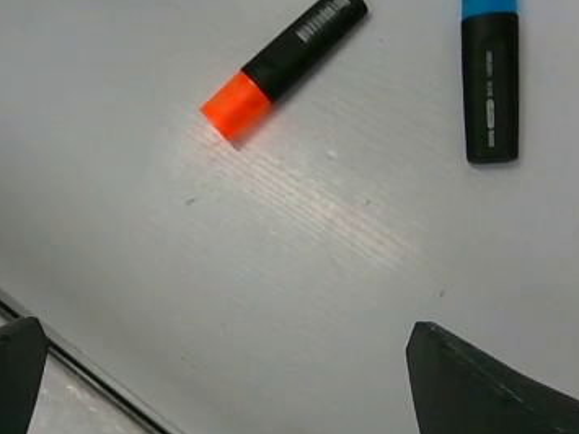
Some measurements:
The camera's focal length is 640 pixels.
<question>Of the two, pixel 465,299 and pixel 113,38, which one is farther back?
[1] pixel 465,299
[2] pixel 113,38</question>
<answer>[2] pixel 113,38</answer>
<question>How far off is pixel 398,219 from whoever took this picture?
[1] 60.7 centimetres
[2] 33.2 centimetres</question>
<answer>[2] 33.2 centimetres</answer>
<question>Where along the depth axis is pixel 242,408, counting from the camera?
[1] 33.2 centimetres
[2] 65.2 centimetres</question>
<answer>[1] 33.2 centimetres</answer>
<question>Say the depth of pixel 419,299.
[1] 65.5 centimetres
[2] 32.2 centimetres</question>
<answer>[2] 32.2 centimetres</answer>
<question>In this picture, how far from the camera is pixel 379,230?
[1] 70.2 centimetres
[2] 33.4 centimetres</question>
<answer>[2] 33.4 centimetres</answer>
<question>How far would I have to move to get from pixel 242,408 to pixel 419,299 in a straight line?
[1] 6.5 centimetres
[2] 3.9 centimetres
[3] 2.3 centimetres
[4] 10.8 centimetres</question>
<answer>[4] 10.8 centimetres</answer>
<question>Depth of pixel 539,82 from the viewer?
[1] 32.9 centimetres
[2] 13.5 centimetres
[3] 8.6 centimetres
[4] 21.1 centimetres</question>
<answer>[1] 32.9 centimetres</answer>
